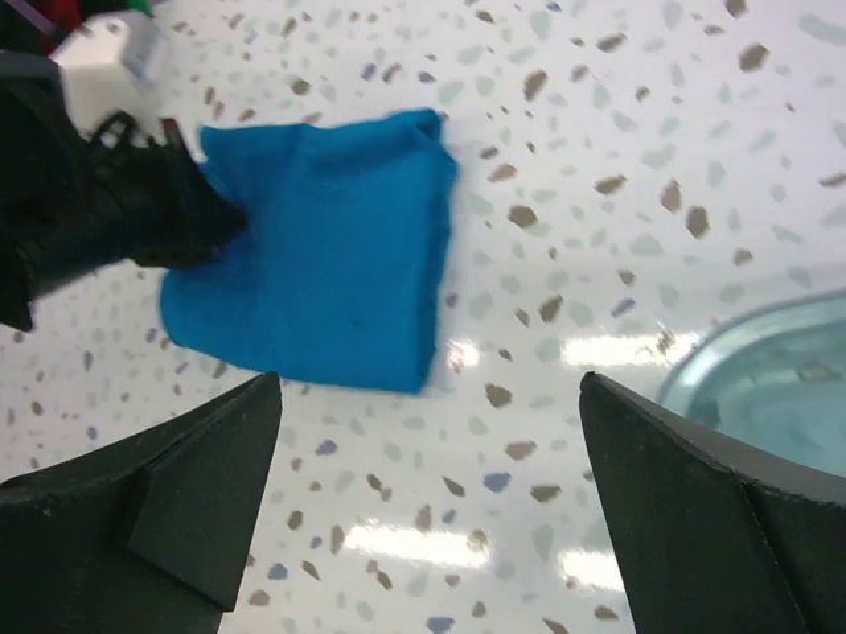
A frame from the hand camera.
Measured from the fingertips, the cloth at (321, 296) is 251 millimeters away.
